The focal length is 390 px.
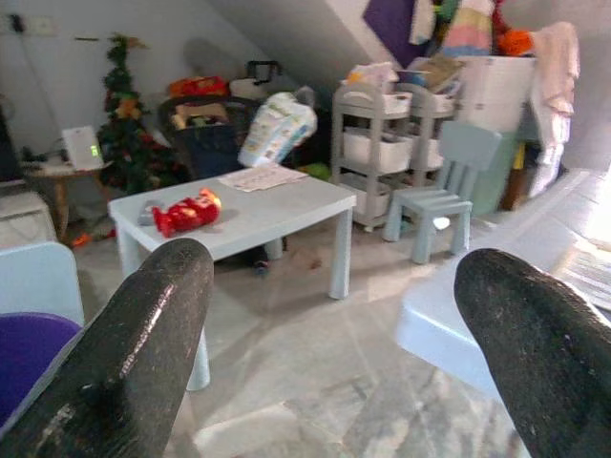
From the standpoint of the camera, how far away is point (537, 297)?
7.5 centimetres

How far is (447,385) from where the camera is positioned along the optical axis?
1.12 meters

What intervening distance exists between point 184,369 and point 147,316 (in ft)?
0.06

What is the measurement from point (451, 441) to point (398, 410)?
0.472 ft

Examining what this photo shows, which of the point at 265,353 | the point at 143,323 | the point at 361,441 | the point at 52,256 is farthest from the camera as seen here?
the point at 265,353

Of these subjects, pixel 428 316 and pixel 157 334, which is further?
pixel 428 316

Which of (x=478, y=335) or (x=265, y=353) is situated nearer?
(x=478, y=335)

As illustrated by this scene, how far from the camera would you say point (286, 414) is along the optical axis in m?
1.03

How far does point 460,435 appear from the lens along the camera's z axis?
3.253 feet

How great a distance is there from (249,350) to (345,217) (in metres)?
0.55

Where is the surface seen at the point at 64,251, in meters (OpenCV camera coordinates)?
(-0.391, 0.040, 0.624)

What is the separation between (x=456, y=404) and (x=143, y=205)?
106.8cm

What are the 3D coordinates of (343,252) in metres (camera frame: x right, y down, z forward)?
(0.131, 0.093, 1.407)

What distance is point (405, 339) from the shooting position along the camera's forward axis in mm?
331

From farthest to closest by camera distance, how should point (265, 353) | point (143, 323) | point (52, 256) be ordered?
point (265, 353)
point (52, 256)
point (143, 323)

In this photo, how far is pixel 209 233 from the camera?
3.361 feet

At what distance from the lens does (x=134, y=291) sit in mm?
72

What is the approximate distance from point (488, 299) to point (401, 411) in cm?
109.3

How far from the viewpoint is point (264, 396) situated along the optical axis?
1.08 metres

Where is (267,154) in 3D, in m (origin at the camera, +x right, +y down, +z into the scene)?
(-0.166, -0.307, 1.639)

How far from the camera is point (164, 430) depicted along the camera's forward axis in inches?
2.82

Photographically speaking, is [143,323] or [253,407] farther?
[253,407]

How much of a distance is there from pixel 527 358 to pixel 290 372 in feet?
3.83
